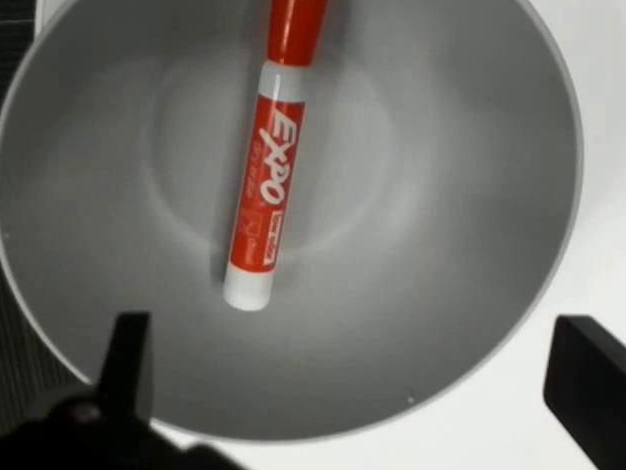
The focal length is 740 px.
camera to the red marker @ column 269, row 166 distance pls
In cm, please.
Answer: 25.3
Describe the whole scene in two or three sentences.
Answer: A red and white Expo marker lies inside a round grey bowl, seen from above. The bowl rests on a white surface, with a dark area at the left edge. Black gripper fingers show at the lower left and right of the view.
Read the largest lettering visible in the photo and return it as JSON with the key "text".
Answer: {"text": "EXPO"}
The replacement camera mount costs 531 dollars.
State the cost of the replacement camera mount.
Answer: 531 dollars
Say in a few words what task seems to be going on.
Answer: Moving a marker into or out of a bowl
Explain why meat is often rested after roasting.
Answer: Resting lets the meat hold on to more of its juices when it is sliced.
